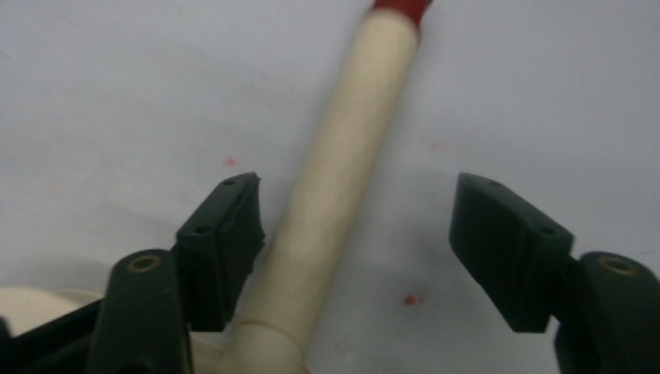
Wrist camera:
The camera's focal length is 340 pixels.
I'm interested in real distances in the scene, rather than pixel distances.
Euclidean distance pixel [542, 109] to pixel [466, 223] ... 84 millimetres.
Euclidean distance pixel [609, 338] to pixel [573, 223] ... 89 millimetres.
Euclidean distance pixel [449, 299] to pixel [632, 220] ... 80 millimetres.
